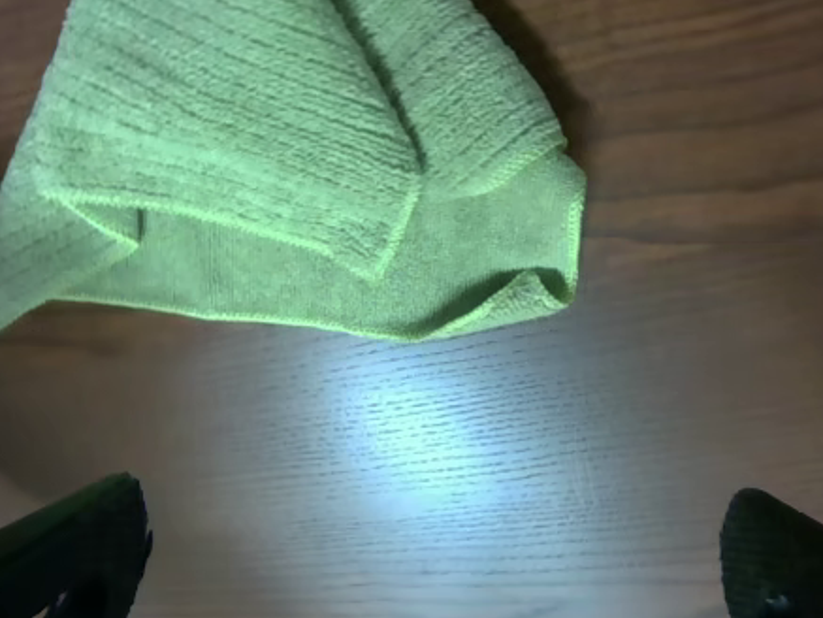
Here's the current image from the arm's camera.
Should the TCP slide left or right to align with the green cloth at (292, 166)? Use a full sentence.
The lateral correction needed for the green cloth is to the left.
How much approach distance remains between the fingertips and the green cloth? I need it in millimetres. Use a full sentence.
Ignoring sideways offset, the green cloth is ahead of the fingertips along the tool axis by 153 mm.
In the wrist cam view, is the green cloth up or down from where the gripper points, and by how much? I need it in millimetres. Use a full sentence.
Aligning the fingers with the green cloth, as seen in the wrist camera, takes a vertical move of 25 mm up.
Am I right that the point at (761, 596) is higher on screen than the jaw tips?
No.
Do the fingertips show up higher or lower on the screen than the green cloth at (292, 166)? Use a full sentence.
In the picture, the fingertips appear lower than the green cloth at (292, 166).
